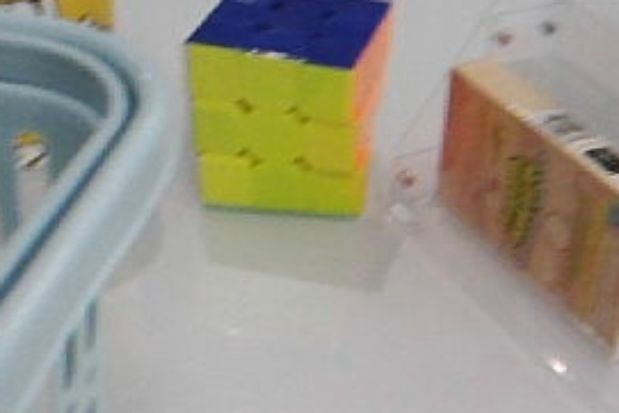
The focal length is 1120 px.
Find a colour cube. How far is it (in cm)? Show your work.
Pixel: (286, 60)
Edge pixels: (191, 86), (374, 113)
Span in the image = sqrt((374 - 191)^2 + (113 - 86)^2) = 185 px
Actual span: about 9.6 cm
Depth = focal length * actual span / span in the image = 1120 * 9.6 / 185 = 58.1 cm
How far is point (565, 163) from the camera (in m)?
0.513
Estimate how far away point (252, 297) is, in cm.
55.3
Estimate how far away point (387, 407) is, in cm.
49.9
